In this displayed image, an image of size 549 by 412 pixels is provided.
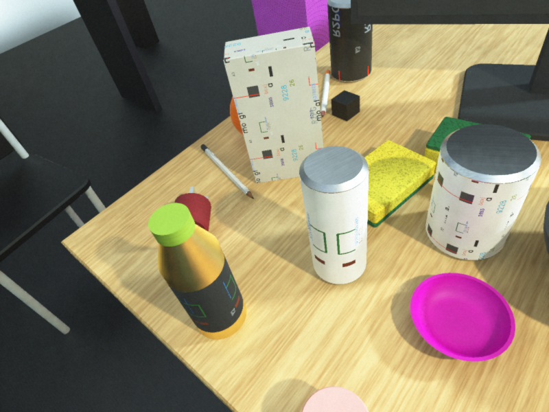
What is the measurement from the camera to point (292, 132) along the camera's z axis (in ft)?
1.435

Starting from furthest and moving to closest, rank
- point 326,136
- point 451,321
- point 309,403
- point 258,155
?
point 326,136
point 258,155
point 451,321
point 309,403

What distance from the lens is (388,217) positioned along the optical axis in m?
0.420

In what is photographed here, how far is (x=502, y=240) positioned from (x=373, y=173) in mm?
146

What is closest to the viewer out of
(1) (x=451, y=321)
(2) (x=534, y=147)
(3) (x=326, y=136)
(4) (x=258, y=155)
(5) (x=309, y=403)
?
(5) (x=309, y=403)

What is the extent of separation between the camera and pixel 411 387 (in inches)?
11.82

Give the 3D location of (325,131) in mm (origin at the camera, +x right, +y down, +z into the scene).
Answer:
(73, -106, 545)

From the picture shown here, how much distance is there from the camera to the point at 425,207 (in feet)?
1.383

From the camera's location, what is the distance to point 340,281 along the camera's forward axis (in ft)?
1.196

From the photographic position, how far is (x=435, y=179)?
34.6cm

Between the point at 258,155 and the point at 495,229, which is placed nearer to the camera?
the point at 495,229

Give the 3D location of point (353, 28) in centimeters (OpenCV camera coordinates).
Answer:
(11.6, -25.9, 55.6)

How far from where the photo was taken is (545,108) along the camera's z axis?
1.599 ft

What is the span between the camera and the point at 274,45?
14.80 inches

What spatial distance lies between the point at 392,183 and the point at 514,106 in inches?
8.97

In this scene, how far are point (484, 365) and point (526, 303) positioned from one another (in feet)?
0.237

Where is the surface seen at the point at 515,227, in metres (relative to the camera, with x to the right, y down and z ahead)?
(0.243, 0.022, 0.385)

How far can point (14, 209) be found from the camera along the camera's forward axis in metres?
1.302

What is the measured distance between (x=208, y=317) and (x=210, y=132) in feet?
1.123

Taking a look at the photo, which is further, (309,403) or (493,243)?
(493,243)

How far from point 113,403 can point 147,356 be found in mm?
171

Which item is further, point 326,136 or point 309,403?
point 326,136

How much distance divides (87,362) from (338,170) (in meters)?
1.430
